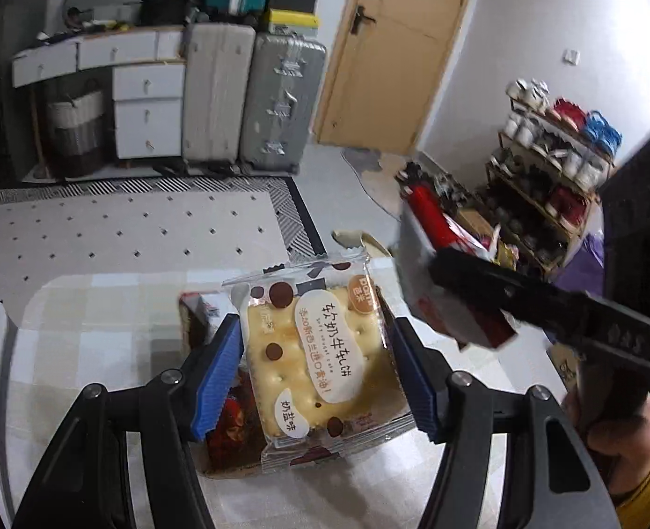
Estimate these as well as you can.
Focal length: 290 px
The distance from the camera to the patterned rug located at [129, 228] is 3.9 feet.
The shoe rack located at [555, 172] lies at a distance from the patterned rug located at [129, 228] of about 8.3 feet.
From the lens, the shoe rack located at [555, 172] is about 4.4 feet away.
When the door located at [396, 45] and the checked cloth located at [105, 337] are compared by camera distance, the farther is the door.
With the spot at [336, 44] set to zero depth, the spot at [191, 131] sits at -1.3 feet.
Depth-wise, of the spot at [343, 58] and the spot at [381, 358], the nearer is the spot at [381, 358].
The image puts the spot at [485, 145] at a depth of 6.9 feet.
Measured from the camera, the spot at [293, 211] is 5.3 feet away.
